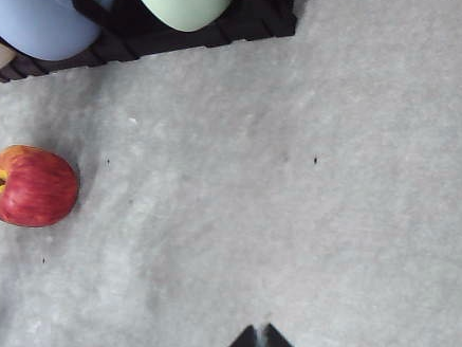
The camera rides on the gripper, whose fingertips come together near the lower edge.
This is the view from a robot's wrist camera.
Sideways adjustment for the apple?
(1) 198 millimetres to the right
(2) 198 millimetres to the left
2
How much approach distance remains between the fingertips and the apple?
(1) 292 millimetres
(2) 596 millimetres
1
